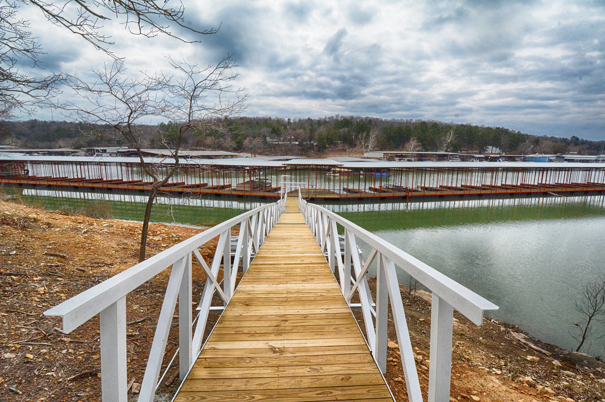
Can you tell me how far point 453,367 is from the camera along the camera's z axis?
4492 millimetres

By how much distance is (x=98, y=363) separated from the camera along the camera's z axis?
9.25 feet

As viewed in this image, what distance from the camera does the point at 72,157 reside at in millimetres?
35000

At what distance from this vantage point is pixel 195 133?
7938 mm

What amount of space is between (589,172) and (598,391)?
5398cm

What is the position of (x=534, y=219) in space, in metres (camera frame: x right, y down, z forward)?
(16.79, 1.34, 21.30)

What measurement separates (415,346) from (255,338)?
3480 millimetres

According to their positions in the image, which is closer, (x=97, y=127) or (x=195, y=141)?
(x=97, y=127)

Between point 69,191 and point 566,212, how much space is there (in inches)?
1828

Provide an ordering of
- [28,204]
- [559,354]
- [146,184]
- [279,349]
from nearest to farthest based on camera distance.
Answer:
1. [279,349]
2. [559,354]
3. [28,204]
4. [146,184]

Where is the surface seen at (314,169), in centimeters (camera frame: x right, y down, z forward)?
(172, -454, 4238)

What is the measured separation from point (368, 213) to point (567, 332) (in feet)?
51.9

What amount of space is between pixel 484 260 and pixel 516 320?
195 inches

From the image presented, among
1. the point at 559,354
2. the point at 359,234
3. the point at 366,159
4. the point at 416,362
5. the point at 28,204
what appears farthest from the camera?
the point at 366,159

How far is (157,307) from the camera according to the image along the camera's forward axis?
438cm

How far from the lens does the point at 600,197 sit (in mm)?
32438

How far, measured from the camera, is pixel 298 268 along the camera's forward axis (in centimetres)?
484

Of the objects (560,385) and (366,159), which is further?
(366,159)

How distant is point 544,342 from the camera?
6.96 m

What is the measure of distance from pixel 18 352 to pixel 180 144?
455cm

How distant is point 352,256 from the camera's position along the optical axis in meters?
3.30

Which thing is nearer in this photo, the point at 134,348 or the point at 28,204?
the point at 134,348

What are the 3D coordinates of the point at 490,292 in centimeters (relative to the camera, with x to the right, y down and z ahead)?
(598, 290, 934)
